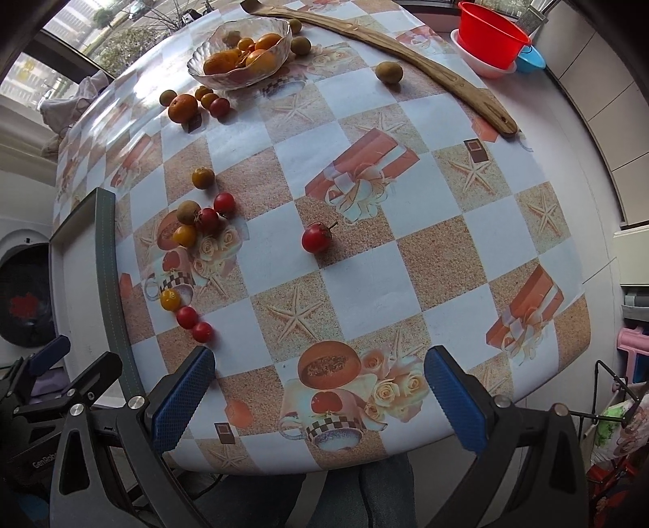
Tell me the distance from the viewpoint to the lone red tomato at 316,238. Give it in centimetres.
18.2 centimeters.
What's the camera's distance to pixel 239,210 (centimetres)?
21.4 centimeters.
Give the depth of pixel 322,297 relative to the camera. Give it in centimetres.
20.0 centimeters.
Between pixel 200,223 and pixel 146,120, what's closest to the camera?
Pixel 200,223.
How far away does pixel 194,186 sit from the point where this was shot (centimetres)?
20.9 centimeters.
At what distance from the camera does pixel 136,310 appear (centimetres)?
23.4 centimeters.
